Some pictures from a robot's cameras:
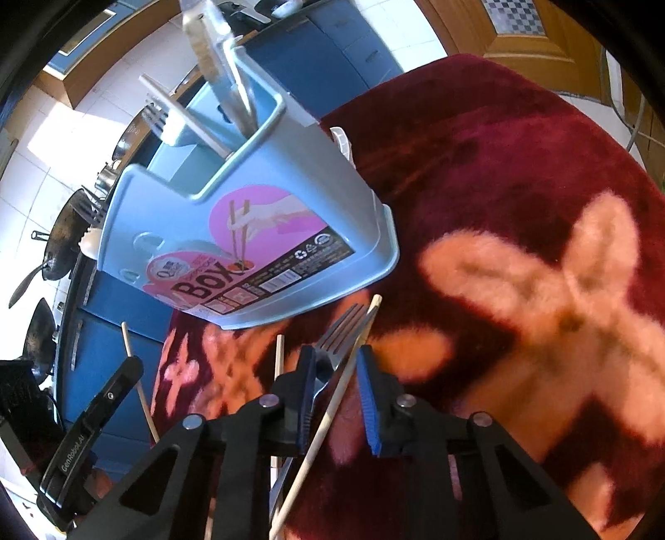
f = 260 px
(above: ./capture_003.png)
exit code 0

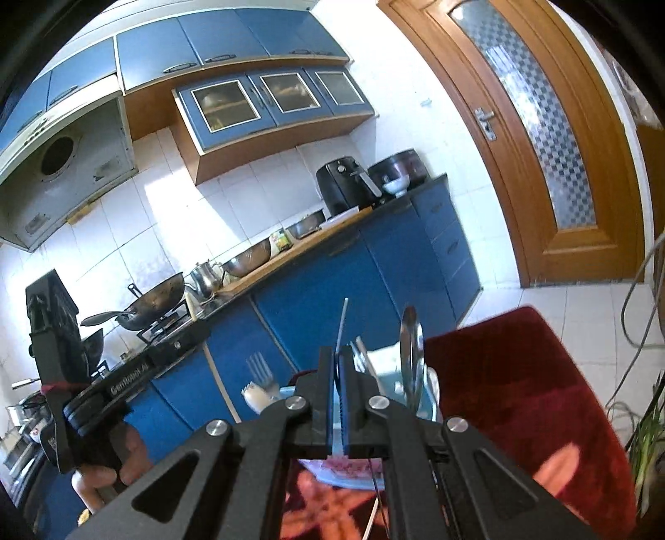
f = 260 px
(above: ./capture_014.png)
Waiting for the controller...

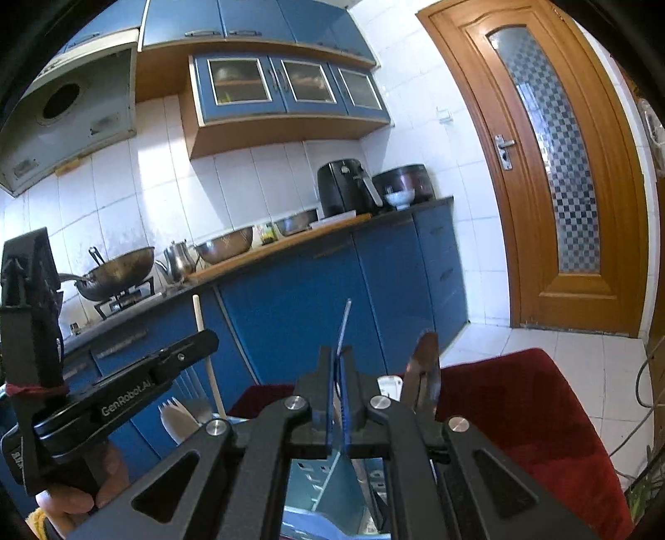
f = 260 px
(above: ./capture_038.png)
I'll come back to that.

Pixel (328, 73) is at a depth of 998 millimeters.
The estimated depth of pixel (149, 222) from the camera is 858 millimeters.
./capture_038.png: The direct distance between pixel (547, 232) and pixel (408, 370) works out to 1315 millimeters.
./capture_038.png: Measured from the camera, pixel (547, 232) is 905 millimeters away.
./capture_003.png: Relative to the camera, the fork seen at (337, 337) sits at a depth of 135 millimeters.
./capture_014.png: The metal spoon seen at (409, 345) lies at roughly 226 millimeters from the camera.
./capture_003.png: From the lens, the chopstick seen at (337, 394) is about 126 millimeters away.
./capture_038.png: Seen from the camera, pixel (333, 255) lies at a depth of 807 millimeters.
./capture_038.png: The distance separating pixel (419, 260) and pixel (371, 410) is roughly 1099 millimeters.
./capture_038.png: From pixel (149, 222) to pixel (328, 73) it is 1156 millimeters.
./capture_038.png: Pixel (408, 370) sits 129 millimeters from the camera.
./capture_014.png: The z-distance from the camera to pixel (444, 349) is 428 millimeters.
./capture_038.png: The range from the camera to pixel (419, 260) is 1098 millimeters.
